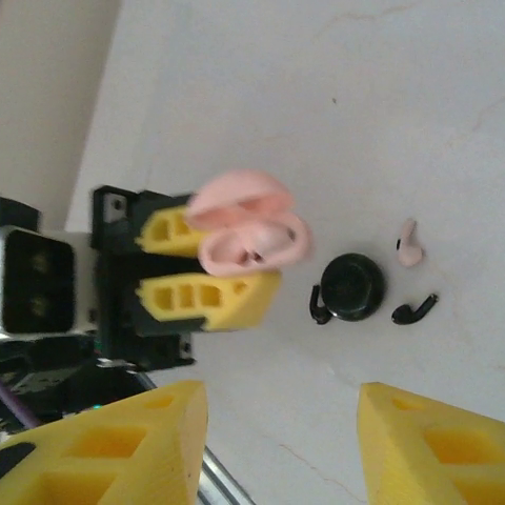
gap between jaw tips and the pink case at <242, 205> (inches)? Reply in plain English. The Euclidean distance from the gripper fingertips to the pink case at <242, 205> is 4 inches.
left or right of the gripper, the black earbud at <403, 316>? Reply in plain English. Relative to the end effector, the black earbud at <403, 316> falls on the right.
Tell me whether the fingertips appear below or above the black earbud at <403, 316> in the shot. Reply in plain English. The fingertips appear below the black earbud at <403, 316> in the shot.
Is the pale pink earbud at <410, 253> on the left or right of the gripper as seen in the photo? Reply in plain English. Compared with the jaws, the pale pink earbud at <410, 253> is off to the right.
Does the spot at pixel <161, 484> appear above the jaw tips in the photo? No.
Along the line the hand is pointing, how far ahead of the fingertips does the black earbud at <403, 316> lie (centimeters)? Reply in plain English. The along-axis distance from the fingertips to the black earbud at <403, 316> works out to 16 centimeters.
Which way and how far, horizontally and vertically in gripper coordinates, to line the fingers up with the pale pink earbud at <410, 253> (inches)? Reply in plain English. The alignment correction needed for the pale pink earbud at <410, 253> in the gripper frame is 3 inches to the right and 2 inches down.
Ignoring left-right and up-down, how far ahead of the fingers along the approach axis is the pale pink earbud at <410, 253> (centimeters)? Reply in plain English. Counting only the direction the gripper points, the pale pink earbud at <410, 253> is ahead of the jaw tips by 18 centimeters.
